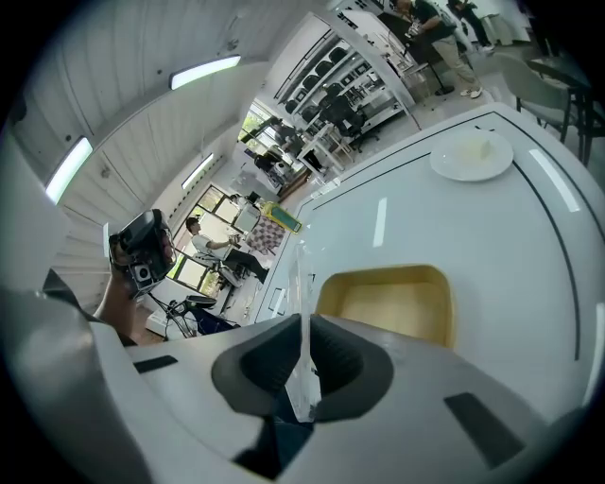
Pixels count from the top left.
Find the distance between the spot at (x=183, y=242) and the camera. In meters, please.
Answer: Approx. 4.087 m
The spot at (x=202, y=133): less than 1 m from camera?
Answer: No
